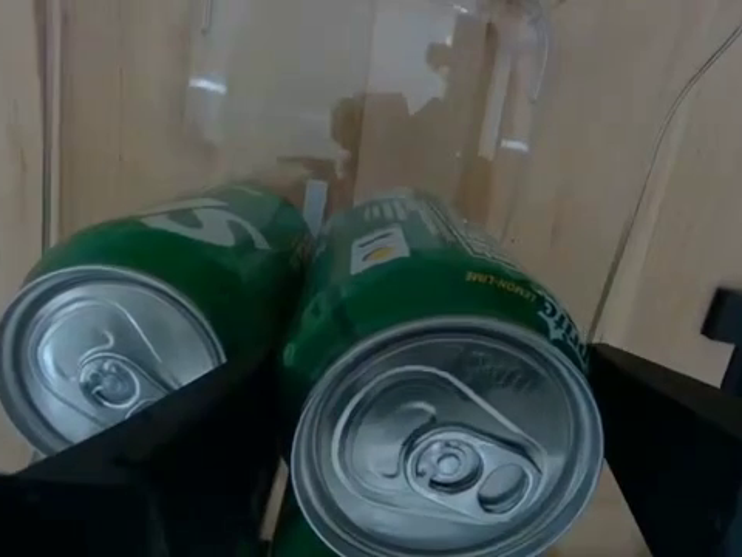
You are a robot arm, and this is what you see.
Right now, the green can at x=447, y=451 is 2.6 cm from the gripper tips.
